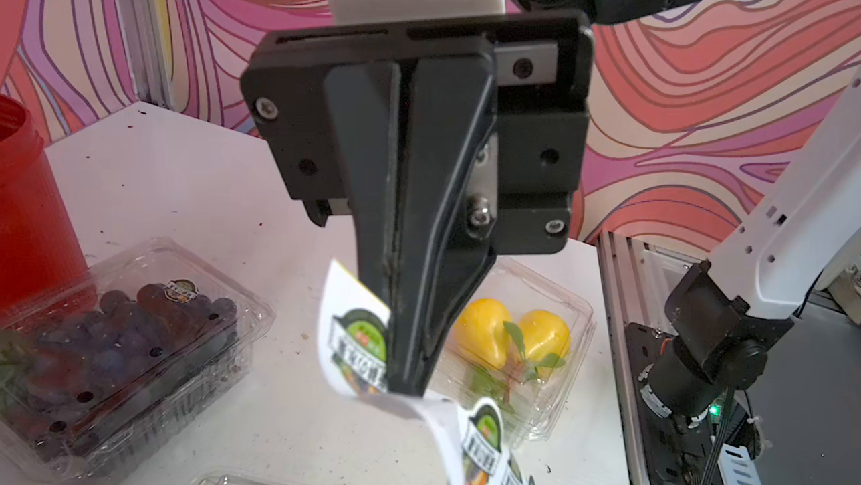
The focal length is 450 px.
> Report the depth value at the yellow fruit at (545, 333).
16.1 in
